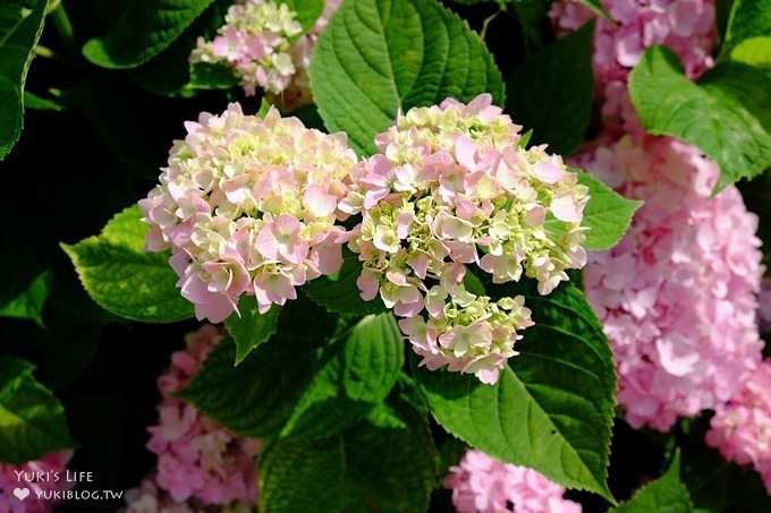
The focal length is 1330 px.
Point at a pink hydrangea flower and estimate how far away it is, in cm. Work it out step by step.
Pixel: (677, 287)
Edge pixels: (672, 139), (679, 416)
Size in the image = sqrt((679 - 672)^2 + (416 - 139)^2) = 277 px
Real size ≈ 16.4 cm
Depth = focal length * real size / size in the image = 1330 * 16.4 / 277 = 78.7 cm
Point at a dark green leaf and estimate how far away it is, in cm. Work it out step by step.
Pixel: (539, 394)
Edge pixels: (511, 462), (582, 295)
Size in the image = sqrt((582 - 511)^2 + (462 - 295)^2) = 181 px
Real size ≈ 8.8 cm
Depth = focal length * real size / size in the image = 1330 * 8.8 / 181 = 64.7 cm
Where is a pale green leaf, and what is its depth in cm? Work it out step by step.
Pixel: (128, 273)
Edge pixels: (90, 237), (181, 319)
Size in the image = sqrt((181 - 90)^2 + (319 - 237)^2) = 122 px
Real size ≈ 6.3 cm
Depth = focal length * real size / size in the image = 1330 * 6.3 / 122 = 68.7 cm
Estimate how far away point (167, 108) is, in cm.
78.9
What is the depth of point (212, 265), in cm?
53.6
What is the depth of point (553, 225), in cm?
57.8
